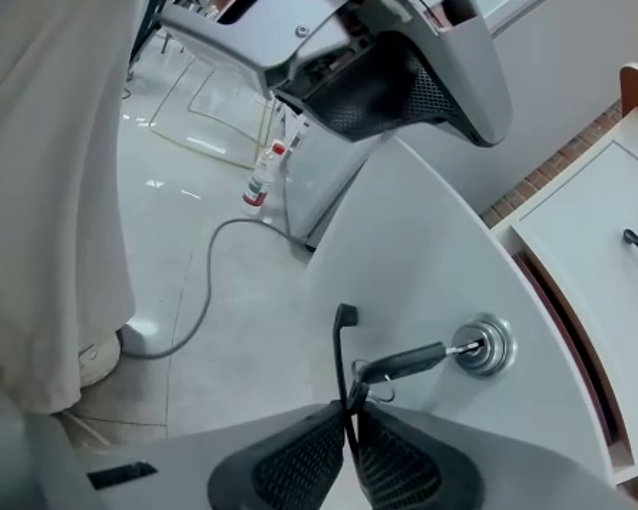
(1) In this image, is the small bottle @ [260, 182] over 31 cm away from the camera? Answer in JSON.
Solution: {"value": true}
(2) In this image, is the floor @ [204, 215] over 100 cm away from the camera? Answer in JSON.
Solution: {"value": false}
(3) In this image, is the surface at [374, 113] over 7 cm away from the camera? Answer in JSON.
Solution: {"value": true}
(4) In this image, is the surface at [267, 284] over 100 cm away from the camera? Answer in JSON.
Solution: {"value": false}
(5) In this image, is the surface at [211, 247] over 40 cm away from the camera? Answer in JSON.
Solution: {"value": true}
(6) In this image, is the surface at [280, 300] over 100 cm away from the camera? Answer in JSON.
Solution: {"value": false}
